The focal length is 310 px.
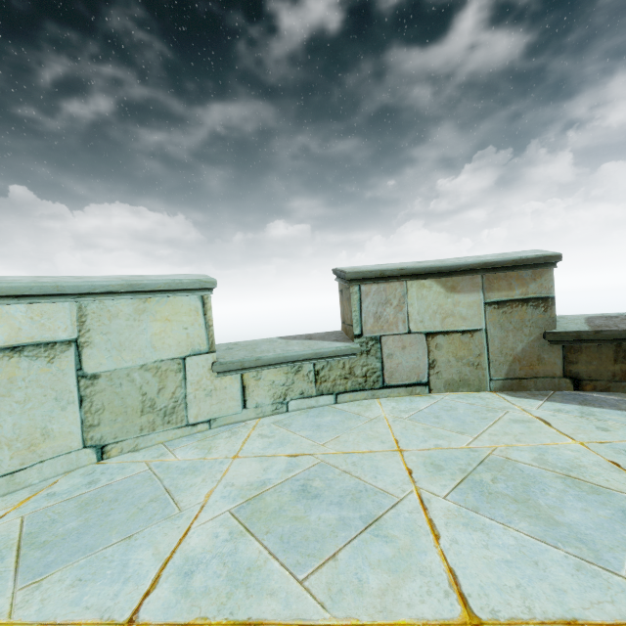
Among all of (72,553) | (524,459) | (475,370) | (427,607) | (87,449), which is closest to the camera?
(427,607)

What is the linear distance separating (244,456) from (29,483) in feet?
4.87

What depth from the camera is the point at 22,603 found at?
128cm

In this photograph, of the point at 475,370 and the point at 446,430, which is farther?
the point at 475,370

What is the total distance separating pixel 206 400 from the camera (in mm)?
2979

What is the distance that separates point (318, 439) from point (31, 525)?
1.83 m

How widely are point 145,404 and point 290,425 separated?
128 cm

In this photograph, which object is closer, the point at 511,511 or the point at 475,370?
the point at 511,511

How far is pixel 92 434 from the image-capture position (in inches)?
97.4

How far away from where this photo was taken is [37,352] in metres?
2.26

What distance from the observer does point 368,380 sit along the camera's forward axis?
3488 millimetres

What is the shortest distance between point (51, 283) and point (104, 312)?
39 centimetres

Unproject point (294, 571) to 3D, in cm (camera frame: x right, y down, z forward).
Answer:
(-8, 110, 133)

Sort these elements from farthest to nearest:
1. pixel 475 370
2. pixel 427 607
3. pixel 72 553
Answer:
pixel 475 370, pixel 72 553, pixel 427 607

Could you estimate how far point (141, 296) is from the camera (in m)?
2.67

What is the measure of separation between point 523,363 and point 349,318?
6.25 ft

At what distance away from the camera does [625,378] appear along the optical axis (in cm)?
306

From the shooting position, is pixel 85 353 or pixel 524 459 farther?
pixel 85 353

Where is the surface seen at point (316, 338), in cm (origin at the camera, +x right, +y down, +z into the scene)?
(4, 30, 368)

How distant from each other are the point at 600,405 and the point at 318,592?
3028mm

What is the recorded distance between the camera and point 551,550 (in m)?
1.33

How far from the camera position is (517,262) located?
10.6ft

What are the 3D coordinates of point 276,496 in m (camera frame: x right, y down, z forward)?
(-0.22, 1.09, 1.86)
